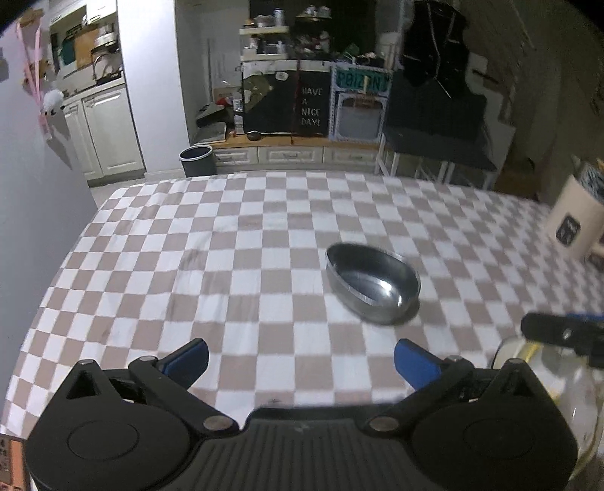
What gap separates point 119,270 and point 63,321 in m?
0.108

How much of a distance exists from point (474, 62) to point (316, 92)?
1073 millimetres

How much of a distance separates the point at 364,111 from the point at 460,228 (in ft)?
4.894

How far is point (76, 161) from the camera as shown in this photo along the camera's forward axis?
700 mm

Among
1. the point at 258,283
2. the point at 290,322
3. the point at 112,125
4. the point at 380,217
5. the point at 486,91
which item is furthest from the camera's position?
the point at 112,125

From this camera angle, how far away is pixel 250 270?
0.333 meters

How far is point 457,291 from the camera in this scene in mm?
321

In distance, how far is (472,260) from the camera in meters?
0.360

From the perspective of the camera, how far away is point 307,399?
23.4 centimetres

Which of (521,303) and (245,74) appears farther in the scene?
(245,74)

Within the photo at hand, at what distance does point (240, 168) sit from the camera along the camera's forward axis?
181.6 cm

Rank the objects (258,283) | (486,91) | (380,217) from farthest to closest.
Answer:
1. (486,91)
2. (380,217)
3. (258,283)

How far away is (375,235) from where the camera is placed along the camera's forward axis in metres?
0.384

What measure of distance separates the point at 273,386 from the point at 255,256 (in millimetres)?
167

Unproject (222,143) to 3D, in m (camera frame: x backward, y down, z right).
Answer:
(-1.688, -0.876, -0.530)

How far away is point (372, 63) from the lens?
1354mm

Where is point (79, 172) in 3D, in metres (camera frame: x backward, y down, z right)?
(-0.729, -0.370, -0.802)

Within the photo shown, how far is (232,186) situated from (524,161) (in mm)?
2812

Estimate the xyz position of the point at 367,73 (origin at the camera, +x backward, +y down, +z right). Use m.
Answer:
(-1.362, -1.221, 0.397)

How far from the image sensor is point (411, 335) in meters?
0.279

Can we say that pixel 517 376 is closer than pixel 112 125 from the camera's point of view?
Yes

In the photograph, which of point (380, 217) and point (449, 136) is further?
point (449, 136)

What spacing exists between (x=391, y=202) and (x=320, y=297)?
23.2 centimetres
